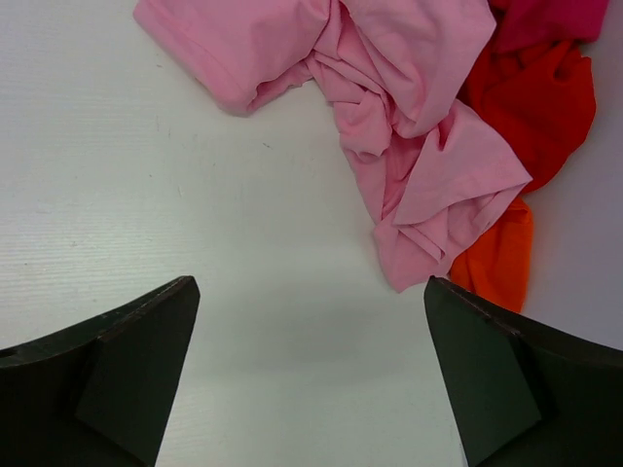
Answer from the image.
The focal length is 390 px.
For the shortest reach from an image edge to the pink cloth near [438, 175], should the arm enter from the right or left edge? Right.
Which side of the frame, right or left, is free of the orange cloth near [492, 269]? Left.
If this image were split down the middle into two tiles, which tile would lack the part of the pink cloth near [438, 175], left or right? Left.
